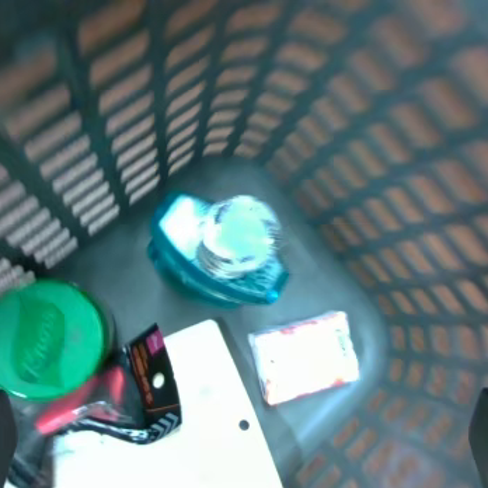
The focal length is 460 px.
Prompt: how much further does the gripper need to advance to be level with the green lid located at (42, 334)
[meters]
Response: 0.13 m forward.

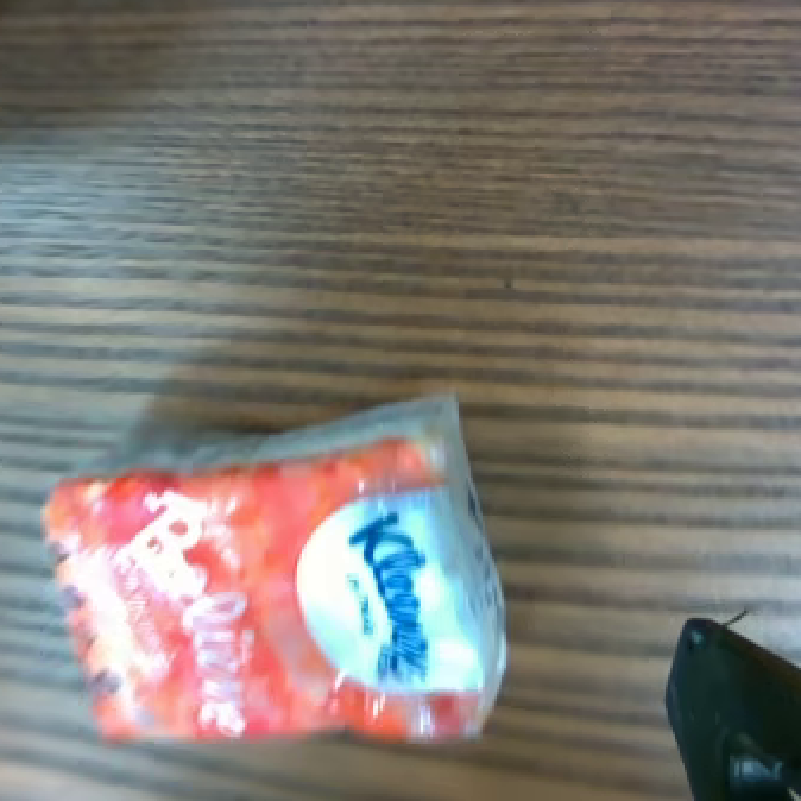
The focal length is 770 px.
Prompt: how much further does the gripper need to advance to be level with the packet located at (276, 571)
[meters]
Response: 0.02 m forward.

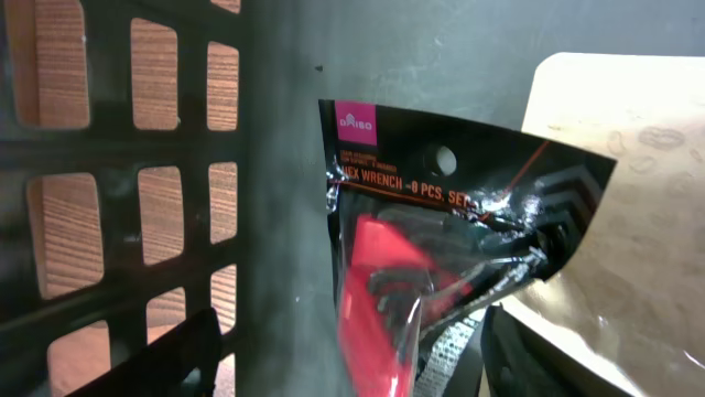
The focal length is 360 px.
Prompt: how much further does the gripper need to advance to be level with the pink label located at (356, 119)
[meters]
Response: 0.03 m forward.

